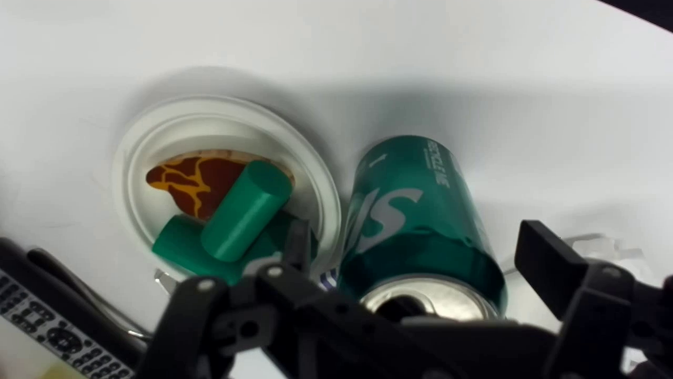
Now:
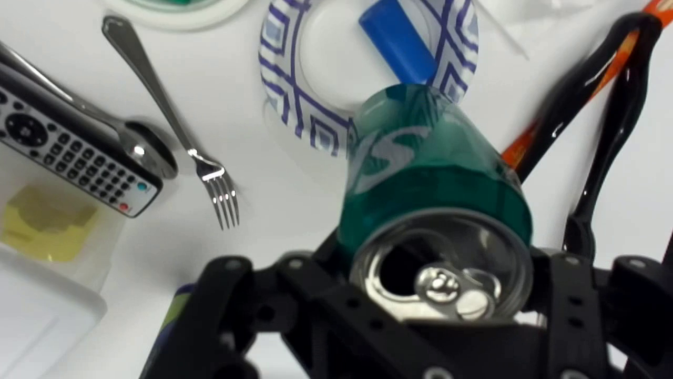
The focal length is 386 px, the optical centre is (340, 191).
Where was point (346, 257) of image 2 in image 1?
on the gripper
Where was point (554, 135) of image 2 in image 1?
out of view
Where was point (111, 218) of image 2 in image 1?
out of view
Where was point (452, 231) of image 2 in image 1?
moved
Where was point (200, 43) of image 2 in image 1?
hidden
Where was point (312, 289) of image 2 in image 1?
on the gripper
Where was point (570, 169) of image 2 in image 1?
out of view
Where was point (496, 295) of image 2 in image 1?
moved
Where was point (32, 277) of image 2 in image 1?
out of view
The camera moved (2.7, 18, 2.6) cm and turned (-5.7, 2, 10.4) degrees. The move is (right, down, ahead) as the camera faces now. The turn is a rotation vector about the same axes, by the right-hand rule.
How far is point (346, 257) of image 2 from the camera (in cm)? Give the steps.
Match in image 1: it moves with the camera, so can't triangulate
Estimated depth ≈ 12.2 cm
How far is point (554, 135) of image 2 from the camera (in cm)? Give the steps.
Match in image 1: out of view, so can't triangulate
Estimated depth ≈ 29.9 cm
